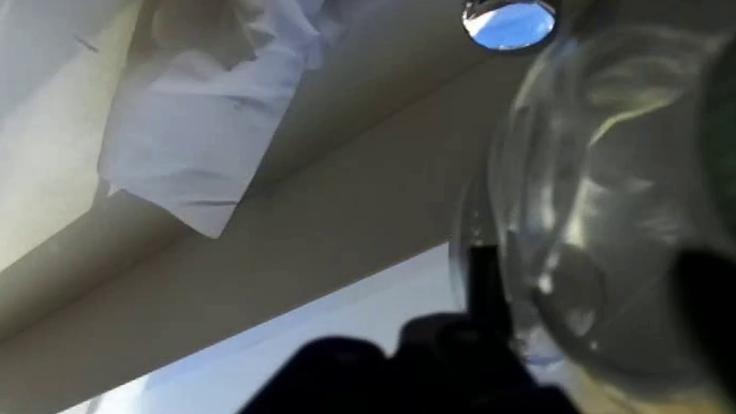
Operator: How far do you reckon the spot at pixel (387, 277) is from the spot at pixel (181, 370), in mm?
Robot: 193 millimeters
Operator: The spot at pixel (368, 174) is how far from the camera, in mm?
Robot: 448 millimeters
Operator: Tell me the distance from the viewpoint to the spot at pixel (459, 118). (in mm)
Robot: 409 millimeters
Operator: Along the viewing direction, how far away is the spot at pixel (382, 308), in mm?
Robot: 436 millimeters
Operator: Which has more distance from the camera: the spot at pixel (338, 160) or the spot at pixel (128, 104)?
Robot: The spot at pixel (338, 160)
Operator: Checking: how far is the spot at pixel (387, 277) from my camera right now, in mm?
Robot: 408 millimeters
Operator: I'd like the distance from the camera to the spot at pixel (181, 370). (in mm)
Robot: 532 millimeters
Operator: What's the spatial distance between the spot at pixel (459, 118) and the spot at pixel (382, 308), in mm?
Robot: 113 millimeters
